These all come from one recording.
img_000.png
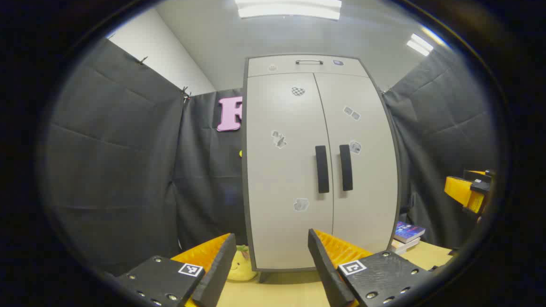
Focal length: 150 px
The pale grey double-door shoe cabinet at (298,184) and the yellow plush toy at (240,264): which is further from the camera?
yellow plush toy
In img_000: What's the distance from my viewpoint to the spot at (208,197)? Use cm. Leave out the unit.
91.3
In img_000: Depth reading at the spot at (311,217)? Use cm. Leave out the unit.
41.7
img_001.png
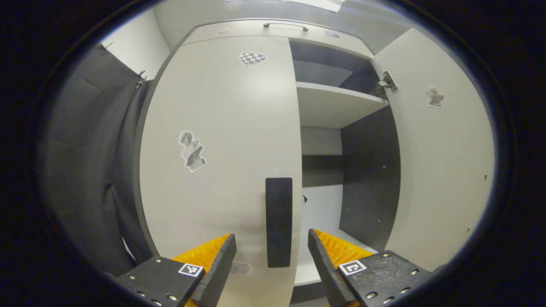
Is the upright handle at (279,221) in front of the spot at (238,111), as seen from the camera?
yes
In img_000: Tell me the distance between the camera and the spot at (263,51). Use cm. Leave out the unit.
155.2
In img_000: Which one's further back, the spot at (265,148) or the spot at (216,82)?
spot at (216,82)
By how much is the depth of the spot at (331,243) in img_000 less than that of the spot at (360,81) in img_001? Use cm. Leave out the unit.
24.2
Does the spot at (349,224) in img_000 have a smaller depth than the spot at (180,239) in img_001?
no
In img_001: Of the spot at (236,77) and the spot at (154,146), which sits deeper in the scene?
spot at (236,77)
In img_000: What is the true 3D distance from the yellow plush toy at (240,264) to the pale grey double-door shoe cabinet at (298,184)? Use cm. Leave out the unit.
55.2
